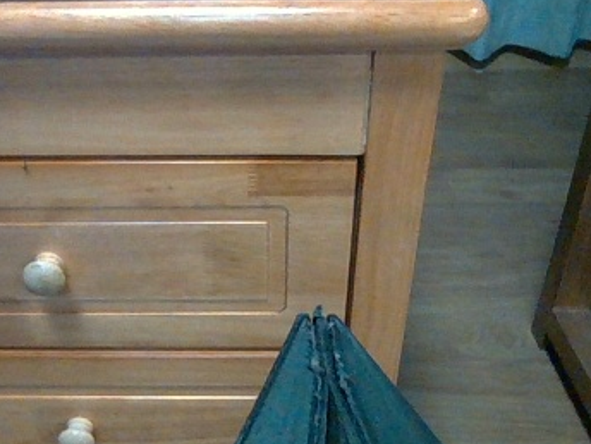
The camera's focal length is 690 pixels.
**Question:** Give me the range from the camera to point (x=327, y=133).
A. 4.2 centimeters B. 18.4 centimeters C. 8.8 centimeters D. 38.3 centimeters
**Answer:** D

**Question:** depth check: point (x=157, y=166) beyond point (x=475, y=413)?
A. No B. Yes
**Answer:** A

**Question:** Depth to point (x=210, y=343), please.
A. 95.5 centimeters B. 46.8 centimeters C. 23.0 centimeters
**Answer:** B

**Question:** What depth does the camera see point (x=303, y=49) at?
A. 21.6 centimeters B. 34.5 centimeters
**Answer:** B

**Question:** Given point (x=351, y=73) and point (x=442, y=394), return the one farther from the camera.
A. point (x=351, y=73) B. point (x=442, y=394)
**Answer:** B

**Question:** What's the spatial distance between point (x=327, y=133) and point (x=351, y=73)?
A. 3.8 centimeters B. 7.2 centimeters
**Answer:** A

